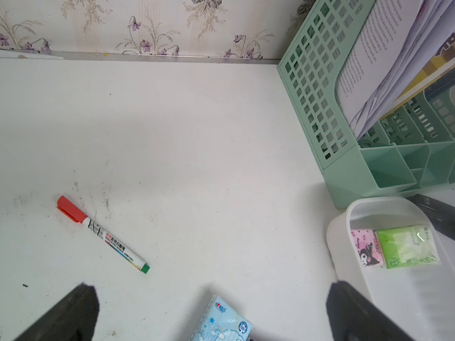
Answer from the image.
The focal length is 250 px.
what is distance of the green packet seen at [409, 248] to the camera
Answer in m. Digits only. 0.38
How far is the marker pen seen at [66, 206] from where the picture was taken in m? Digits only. 0.31
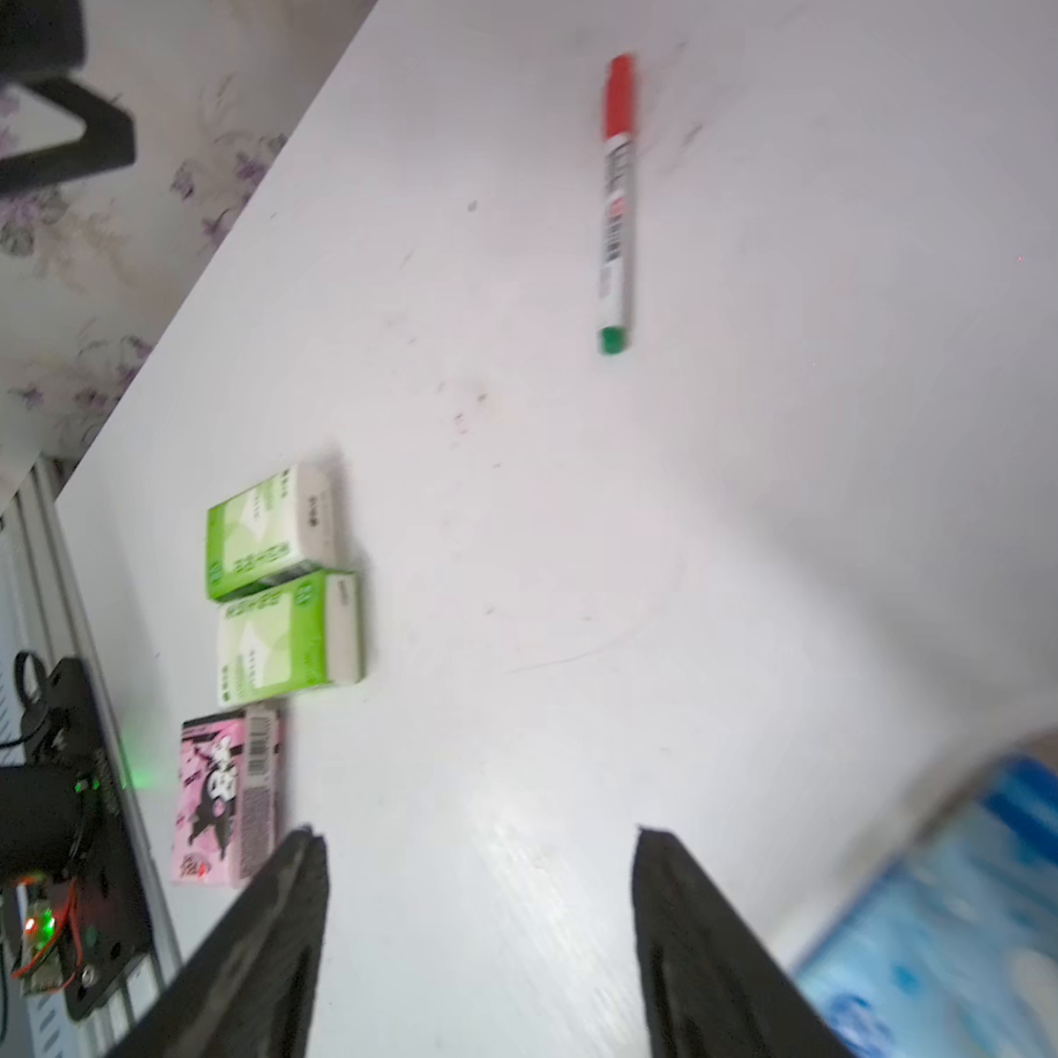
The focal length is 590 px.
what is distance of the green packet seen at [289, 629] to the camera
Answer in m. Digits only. 0.28
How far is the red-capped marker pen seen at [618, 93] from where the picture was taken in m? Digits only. 0.27
